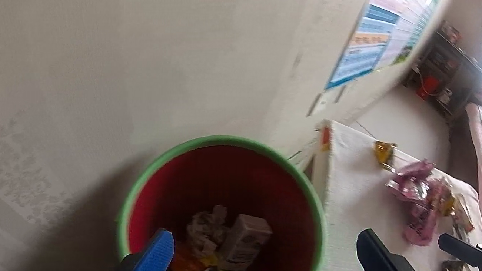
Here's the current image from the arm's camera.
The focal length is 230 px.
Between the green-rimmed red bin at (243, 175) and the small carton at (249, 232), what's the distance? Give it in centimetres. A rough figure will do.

I get 9 centimetres.

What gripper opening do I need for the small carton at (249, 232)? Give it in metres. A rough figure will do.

Looks like 0.06 metres.

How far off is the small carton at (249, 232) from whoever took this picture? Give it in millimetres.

Approximately 357 millimetres.

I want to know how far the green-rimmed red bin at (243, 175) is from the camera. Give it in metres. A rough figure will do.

I'd say 0.35 metres.

